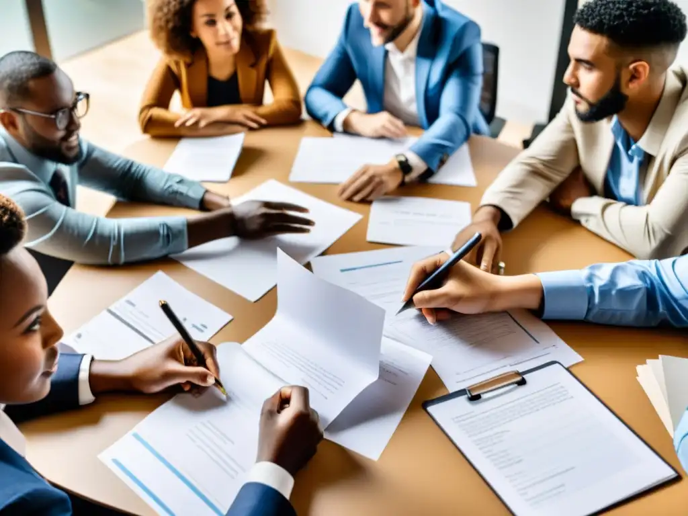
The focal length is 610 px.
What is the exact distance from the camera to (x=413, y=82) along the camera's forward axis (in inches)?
80.1

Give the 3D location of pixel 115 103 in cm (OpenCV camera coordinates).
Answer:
(-132, -90, 354)

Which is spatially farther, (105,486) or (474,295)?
(474,295)

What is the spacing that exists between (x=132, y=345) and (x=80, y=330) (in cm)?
11

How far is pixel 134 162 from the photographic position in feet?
5.24

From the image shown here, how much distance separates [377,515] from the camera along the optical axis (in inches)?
32.9

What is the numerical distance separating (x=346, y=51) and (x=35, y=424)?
61.4 inches

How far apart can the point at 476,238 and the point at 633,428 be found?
1.31ft

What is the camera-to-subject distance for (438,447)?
3.03 ft

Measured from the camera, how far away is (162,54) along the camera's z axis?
1985 millimetres

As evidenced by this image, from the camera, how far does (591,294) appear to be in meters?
1.15

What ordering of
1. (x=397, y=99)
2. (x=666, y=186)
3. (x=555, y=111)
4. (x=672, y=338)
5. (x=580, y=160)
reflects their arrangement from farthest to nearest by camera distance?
(x=555, y=111) → (x=397, y=99) → (x=580, y=160) → (x=666, y=186) → (x=672, y=338)

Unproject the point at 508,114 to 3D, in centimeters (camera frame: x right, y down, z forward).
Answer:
(93, -81, 345)

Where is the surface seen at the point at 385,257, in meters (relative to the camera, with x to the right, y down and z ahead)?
(0.09, 0.00, 1.32)

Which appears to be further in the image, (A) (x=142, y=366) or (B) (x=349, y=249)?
(B) (x=349, y=249)

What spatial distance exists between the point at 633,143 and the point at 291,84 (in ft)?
3.47

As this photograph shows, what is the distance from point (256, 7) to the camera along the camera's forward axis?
2072mm

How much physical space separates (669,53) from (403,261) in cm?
77

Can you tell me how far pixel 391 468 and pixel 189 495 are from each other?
291 mm

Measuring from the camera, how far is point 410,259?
4.31 ft

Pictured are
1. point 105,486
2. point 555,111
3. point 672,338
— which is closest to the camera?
point 105,486

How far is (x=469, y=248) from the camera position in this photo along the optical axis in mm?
1097

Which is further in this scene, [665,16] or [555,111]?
[555,111]
